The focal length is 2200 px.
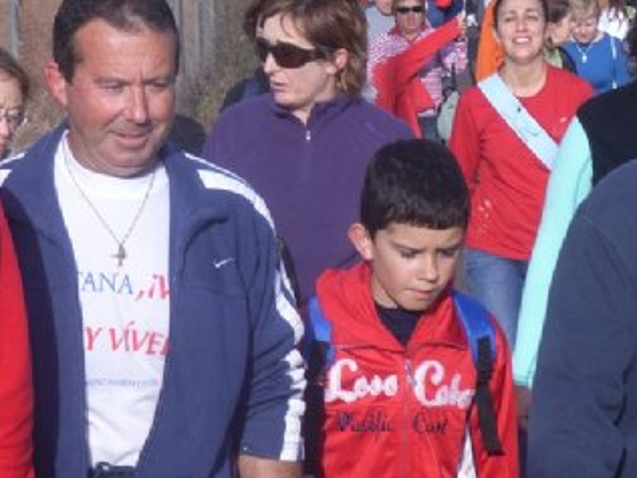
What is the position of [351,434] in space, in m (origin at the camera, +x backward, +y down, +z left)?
(-5.32, 0.47, -0.08)

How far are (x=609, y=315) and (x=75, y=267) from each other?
1.13m

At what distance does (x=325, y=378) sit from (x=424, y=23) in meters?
8.30

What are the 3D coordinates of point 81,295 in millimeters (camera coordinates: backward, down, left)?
(-4594, 117, 492)

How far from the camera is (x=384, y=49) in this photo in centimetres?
1288

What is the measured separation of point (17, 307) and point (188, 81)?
13134 millimetres

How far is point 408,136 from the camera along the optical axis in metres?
6.95

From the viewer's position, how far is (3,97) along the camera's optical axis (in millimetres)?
6589

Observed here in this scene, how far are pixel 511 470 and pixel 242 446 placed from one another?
2.97 ft

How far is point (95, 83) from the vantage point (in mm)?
4591

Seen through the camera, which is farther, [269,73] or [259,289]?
[269,73]

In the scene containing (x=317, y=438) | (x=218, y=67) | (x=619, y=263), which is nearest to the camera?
(x=619, y=263)

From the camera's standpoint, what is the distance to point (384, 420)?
5.31m

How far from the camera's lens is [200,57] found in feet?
61.4

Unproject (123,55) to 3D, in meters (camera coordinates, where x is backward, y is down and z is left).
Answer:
(-4.57, -0.38, 0.40)

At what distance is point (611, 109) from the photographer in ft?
20.8

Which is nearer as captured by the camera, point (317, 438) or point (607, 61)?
point (317, 438)

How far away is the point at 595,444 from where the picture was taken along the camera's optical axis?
167 inches

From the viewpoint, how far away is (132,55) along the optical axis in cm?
457

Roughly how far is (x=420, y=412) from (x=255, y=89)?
3150 millimetres

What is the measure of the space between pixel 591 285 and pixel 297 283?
2300 millimetres

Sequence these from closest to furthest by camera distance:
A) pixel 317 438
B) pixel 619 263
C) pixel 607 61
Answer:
1. pixel 619 263
2. pixel 317 438
3. pixel 607 61

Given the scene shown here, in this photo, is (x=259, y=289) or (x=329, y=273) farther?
(x=329, y=273)
